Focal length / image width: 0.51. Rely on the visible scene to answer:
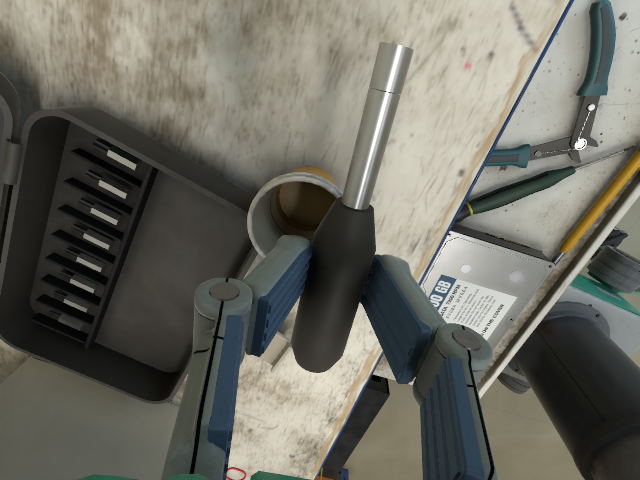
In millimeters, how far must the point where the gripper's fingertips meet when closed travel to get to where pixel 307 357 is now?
36

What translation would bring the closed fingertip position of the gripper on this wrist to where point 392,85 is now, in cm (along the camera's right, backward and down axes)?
(1.5, 2.6, -6.2)

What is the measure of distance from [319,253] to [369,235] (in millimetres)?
19

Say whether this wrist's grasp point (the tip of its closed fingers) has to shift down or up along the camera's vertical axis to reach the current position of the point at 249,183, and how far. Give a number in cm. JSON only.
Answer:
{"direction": "up", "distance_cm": 5.0}

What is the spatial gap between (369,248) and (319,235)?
0.018 meters

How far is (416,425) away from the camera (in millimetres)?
1411

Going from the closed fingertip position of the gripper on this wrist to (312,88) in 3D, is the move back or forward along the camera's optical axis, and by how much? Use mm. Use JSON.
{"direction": "forward", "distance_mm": 51}

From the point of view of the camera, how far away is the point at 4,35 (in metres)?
0.174

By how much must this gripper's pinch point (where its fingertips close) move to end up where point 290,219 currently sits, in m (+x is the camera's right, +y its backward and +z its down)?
(-0.024, -0.071, -0.028)

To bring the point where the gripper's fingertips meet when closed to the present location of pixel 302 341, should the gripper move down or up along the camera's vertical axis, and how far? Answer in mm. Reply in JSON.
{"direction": "down", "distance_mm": 25}

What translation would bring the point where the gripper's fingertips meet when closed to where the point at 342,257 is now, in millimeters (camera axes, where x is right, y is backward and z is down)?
(1, 9, -11)

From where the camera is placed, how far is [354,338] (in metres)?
0.250

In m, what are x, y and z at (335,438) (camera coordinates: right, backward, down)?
(0.014, -0.303, 0.177)

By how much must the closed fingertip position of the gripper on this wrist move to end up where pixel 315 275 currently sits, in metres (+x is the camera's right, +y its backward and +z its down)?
(-0.008, 0.001, -0.004)

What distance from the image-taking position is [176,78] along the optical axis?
0.585ft

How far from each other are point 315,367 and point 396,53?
118 mm

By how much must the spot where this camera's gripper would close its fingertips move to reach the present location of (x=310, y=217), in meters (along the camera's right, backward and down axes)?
(-0.012, -0.070, -0.030)

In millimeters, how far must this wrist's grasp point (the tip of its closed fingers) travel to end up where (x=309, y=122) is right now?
100

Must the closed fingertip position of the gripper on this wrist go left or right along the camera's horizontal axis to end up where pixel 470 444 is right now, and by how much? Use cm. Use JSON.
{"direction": "right", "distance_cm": 2.3}

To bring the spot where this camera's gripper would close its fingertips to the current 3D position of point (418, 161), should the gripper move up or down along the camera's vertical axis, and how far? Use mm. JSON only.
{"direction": "up", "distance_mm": 60}
